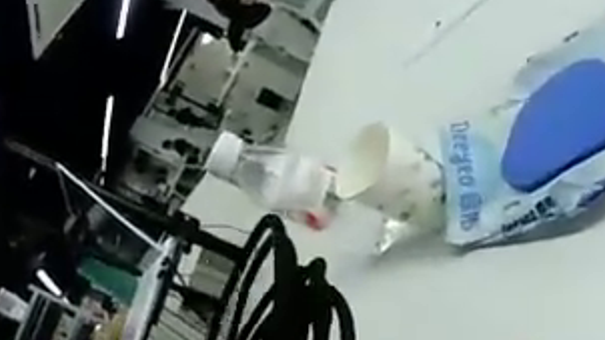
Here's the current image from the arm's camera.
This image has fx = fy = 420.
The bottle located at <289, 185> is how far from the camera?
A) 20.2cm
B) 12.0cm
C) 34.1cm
C)
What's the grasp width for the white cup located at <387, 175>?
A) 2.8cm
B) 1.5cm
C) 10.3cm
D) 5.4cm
D)
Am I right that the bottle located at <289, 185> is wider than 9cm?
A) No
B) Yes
A)
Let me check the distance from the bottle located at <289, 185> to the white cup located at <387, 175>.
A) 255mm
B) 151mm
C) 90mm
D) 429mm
C)
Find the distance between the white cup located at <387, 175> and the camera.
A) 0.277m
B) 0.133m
A)
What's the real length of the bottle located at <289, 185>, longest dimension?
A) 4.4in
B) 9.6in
A)
